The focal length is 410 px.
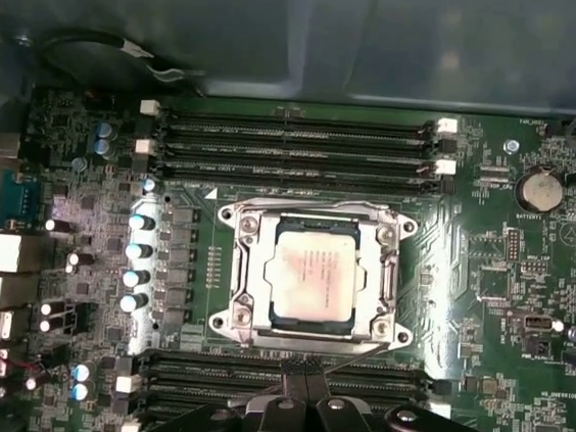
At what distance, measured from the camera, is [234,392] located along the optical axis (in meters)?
0.201

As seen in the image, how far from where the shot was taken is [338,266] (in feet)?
0.659

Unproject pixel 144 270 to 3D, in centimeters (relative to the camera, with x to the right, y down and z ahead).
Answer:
(-7.4, 2.8, 20.8)

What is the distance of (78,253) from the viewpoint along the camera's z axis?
0.200 meters

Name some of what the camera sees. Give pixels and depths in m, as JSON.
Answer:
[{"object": "green motherboard", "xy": [485, 305], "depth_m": 0.208}, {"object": "cpu", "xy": [314, 277], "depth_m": 0.200}]

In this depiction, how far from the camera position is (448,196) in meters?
0.213

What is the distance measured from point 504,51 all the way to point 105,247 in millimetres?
203

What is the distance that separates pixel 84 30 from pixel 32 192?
0.096m

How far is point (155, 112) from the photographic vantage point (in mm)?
200

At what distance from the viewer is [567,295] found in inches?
8.20

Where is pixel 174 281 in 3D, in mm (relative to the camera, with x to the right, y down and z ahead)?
(-57, 33, 202)

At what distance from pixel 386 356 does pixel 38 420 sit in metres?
0.181

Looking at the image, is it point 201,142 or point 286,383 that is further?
point 201,142

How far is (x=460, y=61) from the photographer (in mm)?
168

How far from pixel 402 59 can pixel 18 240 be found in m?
0.188

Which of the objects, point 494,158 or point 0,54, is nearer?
point 0,54

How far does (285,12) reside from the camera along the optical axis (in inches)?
5.66

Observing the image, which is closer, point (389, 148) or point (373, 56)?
point (373, 56)
